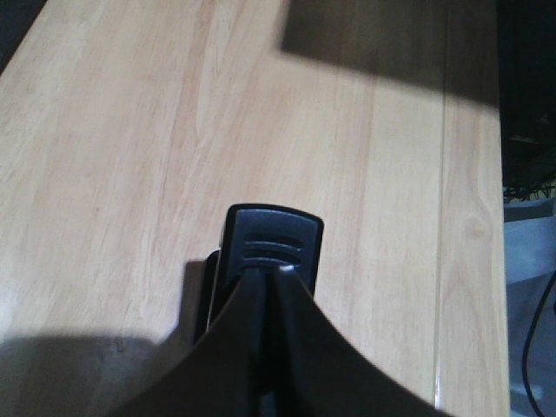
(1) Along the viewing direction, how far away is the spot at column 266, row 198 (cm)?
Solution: About 22.7 cm from the camera.
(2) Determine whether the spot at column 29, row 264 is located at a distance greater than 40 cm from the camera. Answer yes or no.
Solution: No
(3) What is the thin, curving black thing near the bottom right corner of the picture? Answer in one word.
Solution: Cable
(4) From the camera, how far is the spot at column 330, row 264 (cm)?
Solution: I'd say 22.0 cm.
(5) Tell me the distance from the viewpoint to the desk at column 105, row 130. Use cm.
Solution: I'd estimate 22.7 cm.
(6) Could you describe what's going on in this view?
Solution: A pale wooden tabletop fills most of the view, with a black, rounded rectangular object with ridges near its top standing at the gripper. Dark, blurry gripper parts rise from the bottom, and shadows fall across the wood. Past the right edge of the table there is a dark area, a bluish-grey surface and a thin black cable.
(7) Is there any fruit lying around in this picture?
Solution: No, there's no fruit.
